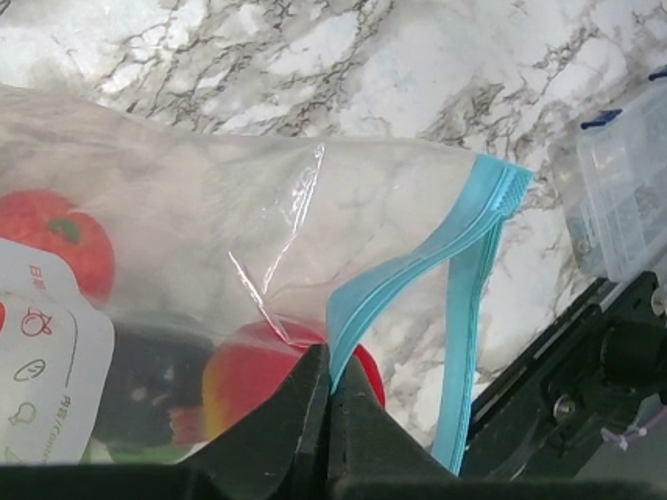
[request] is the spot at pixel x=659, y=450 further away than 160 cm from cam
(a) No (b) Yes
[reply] a
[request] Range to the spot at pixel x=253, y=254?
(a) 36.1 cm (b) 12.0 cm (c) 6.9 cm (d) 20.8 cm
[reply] a
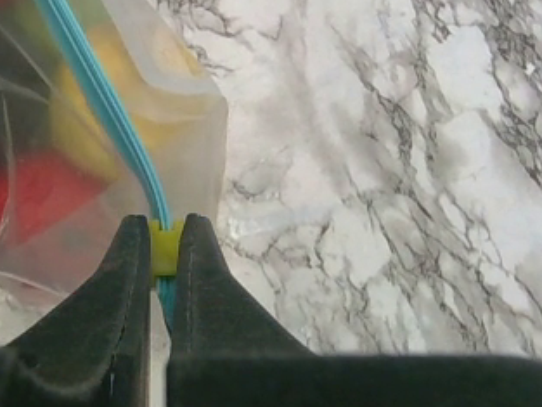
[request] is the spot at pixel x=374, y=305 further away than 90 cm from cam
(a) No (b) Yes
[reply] a
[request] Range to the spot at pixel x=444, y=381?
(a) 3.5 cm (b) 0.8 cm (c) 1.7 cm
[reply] a
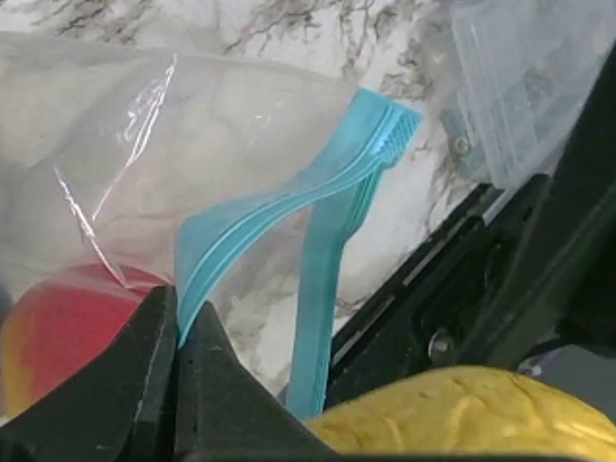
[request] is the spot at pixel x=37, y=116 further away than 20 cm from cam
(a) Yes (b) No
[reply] a
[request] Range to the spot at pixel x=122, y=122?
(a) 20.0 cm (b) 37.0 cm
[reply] b
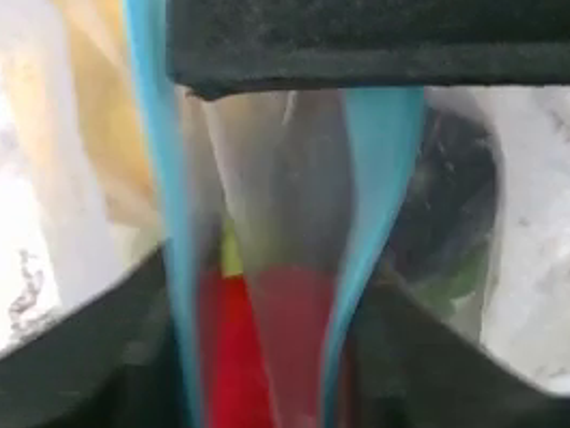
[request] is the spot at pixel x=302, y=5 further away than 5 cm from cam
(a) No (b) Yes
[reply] b
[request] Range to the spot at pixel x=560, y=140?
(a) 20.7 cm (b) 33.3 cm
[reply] b
